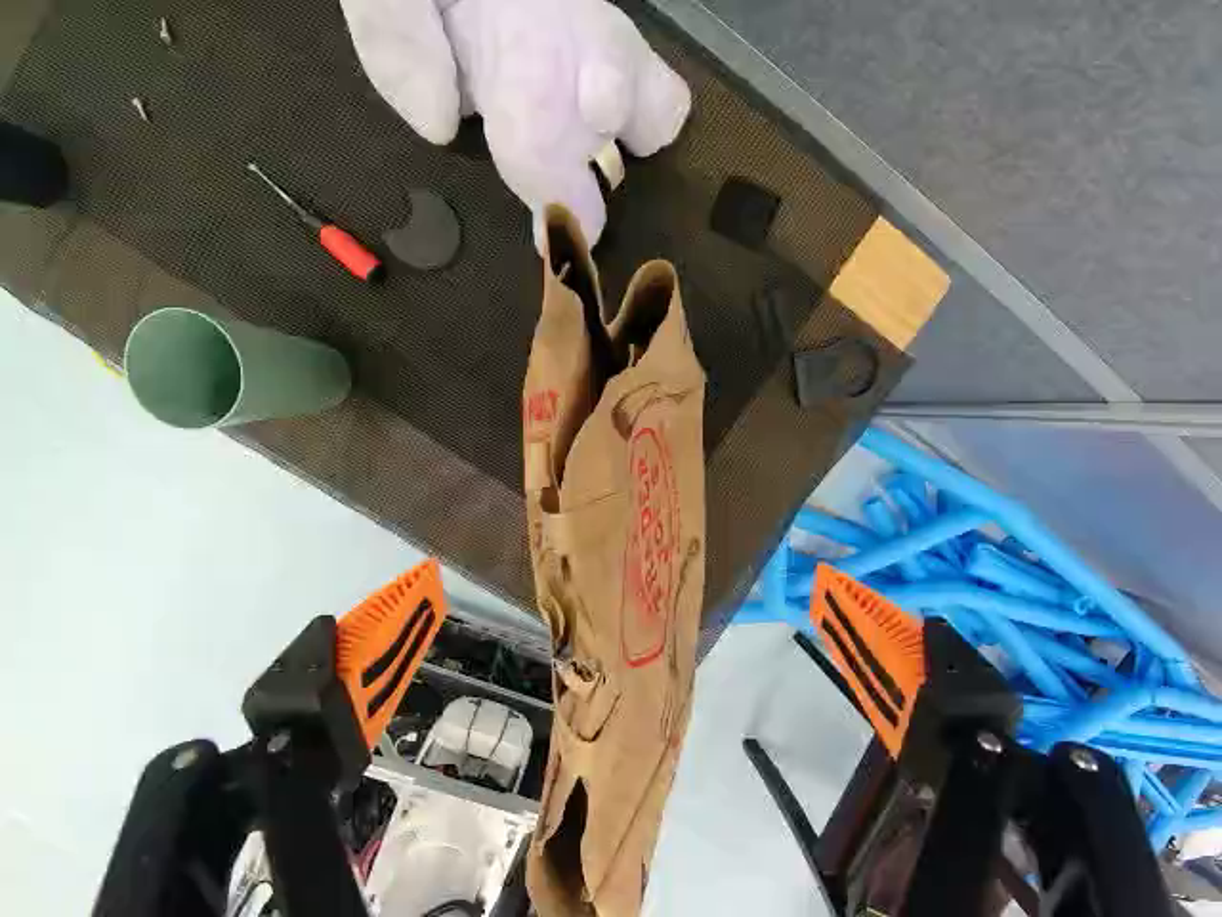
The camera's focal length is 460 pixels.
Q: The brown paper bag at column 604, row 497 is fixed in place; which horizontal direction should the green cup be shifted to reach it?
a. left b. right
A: b
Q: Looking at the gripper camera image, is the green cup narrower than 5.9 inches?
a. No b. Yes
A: b
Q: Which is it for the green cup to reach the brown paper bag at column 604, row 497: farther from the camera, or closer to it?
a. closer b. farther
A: a
